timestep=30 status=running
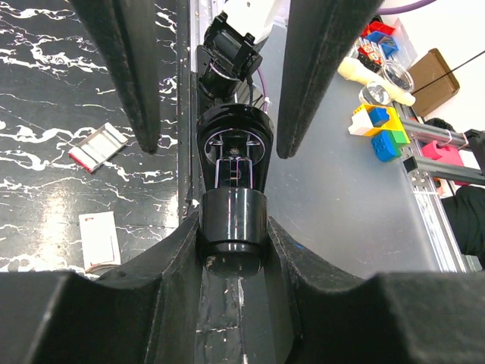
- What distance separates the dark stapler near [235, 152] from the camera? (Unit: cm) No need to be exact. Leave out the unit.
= 14
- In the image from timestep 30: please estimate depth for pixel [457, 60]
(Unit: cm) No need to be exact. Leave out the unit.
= 205
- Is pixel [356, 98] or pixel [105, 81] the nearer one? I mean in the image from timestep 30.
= pixel [105, 81]
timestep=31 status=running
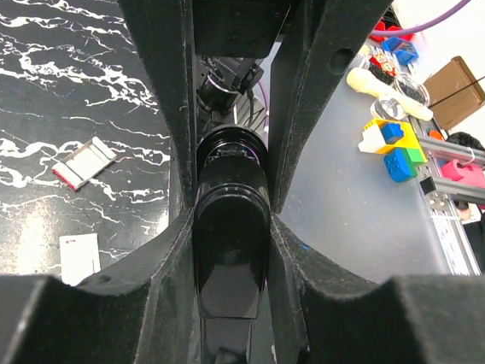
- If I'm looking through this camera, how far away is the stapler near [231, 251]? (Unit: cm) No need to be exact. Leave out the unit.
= 13
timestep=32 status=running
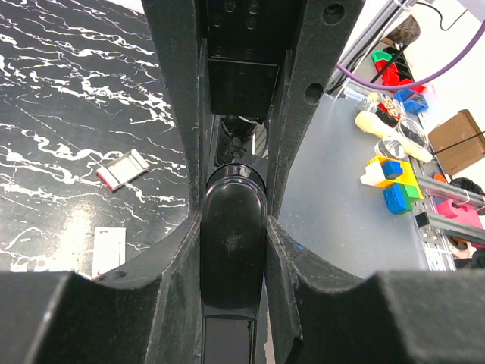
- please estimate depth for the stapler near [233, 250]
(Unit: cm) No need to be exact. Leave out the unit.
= 12
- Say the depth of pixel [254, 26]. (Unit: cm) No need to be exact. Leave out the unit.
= 13
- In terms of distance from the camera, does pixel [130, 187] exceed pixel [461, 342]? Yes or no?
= yes
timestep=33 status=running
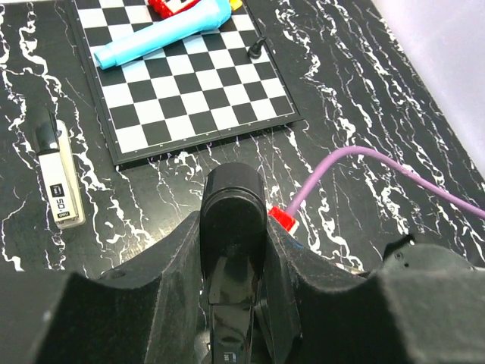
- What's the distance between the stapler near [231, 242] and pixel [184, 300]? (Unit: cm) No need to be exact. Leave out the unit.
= 4
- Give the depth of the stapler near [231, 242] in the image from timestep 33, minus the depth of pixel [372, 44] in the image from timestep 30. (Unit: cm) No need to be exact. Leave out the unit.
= -72
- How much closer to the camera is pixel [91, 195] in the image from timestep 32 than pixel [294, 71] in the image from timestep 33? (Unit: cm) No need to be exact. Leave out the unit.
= 14
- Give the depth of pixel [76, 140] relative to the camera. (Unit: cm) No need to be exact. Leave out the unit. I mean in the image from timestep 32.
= 46
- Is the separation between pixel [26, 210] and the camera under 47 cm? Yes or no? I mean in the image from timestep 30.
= yes
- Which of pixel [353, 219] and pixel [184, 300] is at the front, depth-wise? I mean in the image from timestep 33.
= pixel [184, 300]
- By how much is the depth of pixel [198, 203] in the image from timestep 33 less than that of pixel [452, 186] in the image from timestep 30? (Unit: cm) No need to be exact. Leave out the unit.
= 32
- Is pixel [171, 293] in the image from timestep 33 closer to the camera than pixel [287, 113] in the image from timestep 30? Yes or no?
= yes
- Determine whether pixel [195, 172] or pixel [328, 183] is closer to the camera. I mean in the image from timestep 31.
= pixel [195, 172]
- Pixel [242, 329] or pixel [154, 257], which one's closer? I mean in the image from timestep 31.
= pixel [154, 257]
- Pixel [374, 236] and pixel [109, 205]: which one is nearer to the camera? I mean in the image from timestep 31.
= pixel [109, 205]
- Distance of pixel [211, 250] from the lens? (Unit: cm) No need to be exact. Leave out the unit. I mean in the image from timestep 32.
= 12
